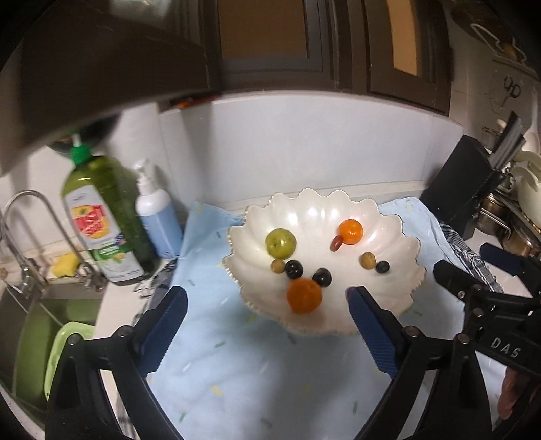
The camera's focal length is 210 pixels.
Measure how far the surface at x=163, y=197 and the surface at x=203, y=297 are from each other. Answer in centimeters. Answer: 16.4 cm
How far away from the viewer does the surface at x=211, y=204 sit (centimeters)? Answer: 37.7 cm
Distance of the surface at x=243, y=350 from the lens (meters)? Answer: 0.219 m
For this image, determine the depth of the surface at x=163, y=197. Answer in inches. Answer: 11.5 in
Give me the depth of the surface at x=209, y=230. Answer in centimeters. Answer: 37.0 cm
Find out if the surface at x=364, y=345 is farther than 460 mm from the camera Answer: no
